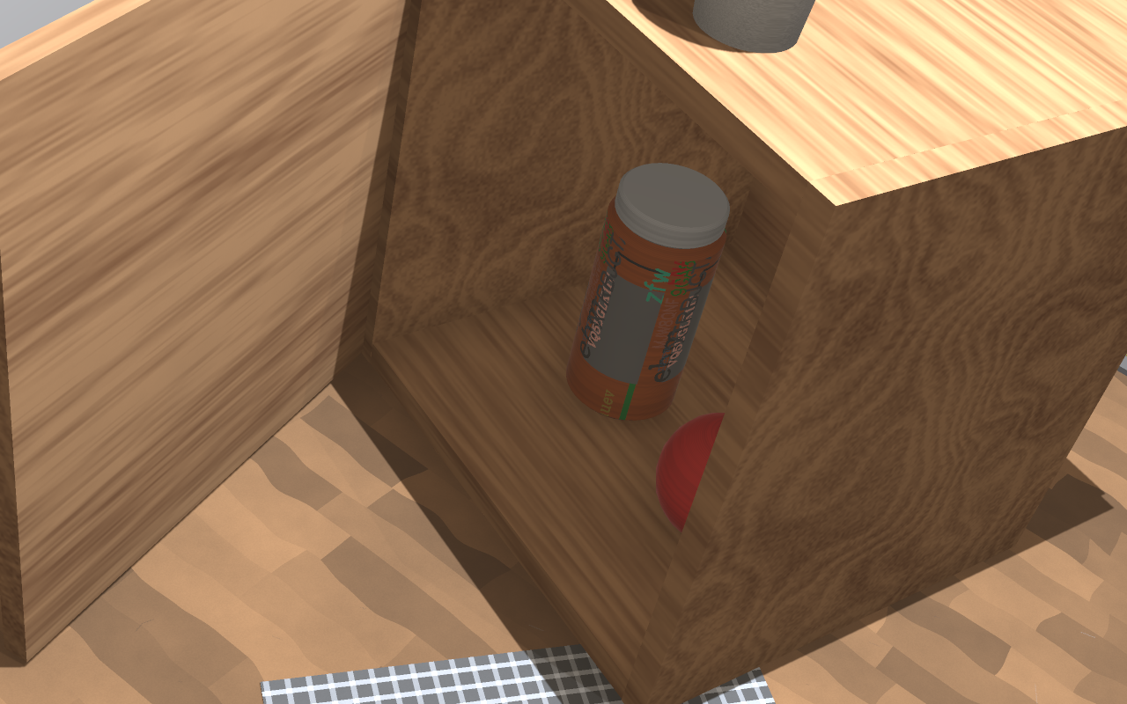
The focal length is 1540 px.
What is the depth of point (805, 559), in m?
0.776
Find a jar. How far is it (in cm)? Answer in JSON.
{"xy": [647, 290], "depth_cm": 86.4}
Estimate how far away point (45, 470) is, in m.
0.683
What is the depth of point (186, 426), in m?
0.787
